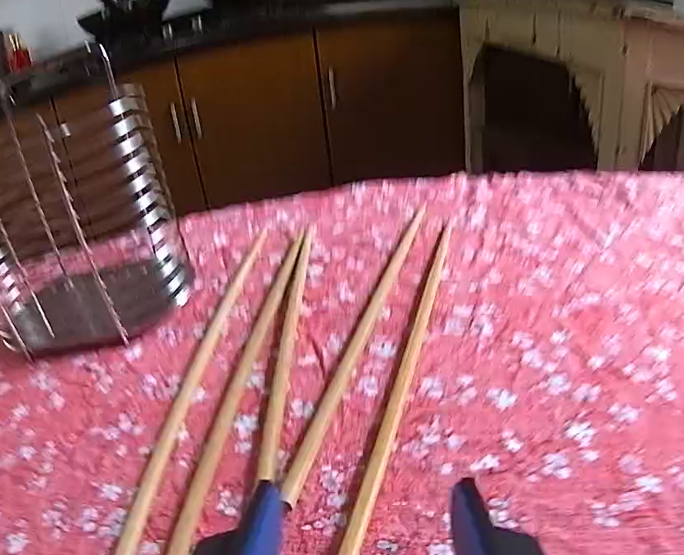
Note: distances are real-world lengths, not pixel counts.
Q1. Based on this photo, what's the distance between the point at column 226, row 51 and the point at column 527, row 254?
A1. 119.3 cm

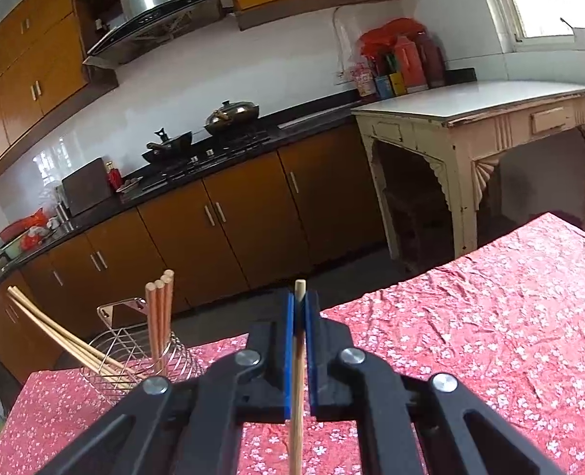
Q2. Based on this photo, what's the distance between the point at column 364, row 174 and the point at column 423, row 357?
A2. 121.8 cm

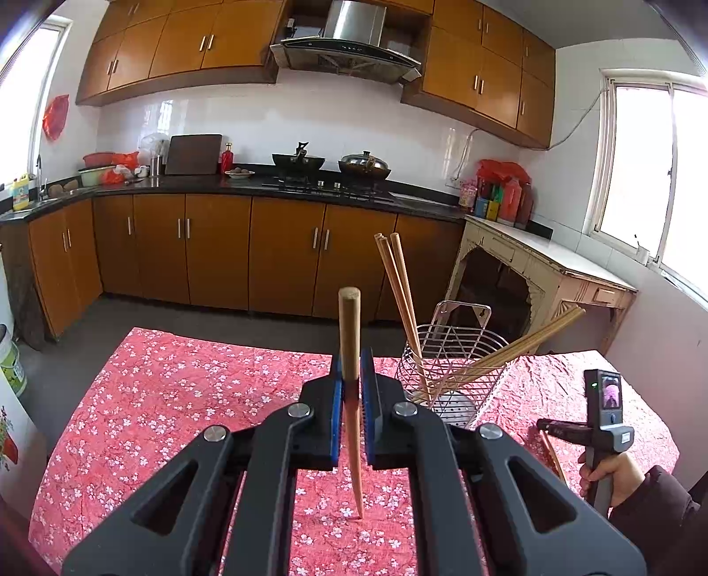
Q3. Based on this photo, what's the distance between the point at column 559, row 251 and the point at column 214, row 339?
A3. 183.8 cm

